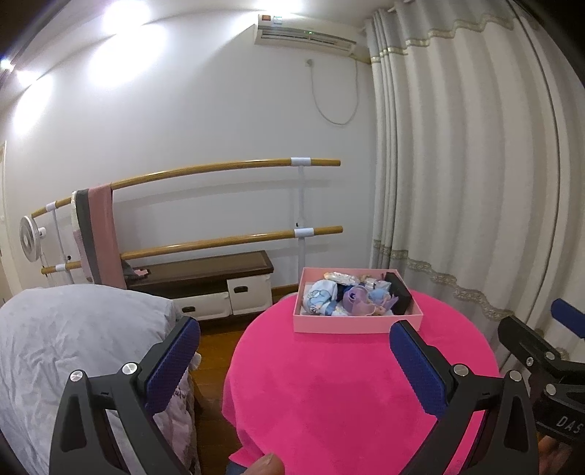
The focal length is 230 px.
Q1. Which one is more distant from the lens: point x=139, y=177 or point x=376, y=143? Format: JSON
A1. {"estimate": "point x=376, y=143"}

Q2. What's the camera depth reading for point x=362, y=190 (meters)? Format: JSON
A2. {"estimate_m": 2.02}

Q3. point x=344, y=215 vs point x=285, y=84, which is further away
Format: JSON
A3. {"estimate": "point x=344, y=215"}

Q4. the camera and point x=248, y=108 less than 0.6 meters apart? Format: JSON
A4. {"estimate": false}

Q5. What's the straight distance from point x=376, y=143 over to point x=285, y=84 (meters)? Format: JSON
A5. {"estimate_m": 1.00}

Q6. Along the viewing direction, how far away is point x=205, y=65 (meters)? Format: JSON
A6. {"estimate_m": 1.30}

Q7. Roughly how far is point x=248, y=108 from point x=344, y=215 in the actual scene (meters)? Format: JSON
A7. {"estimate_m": 1.25}

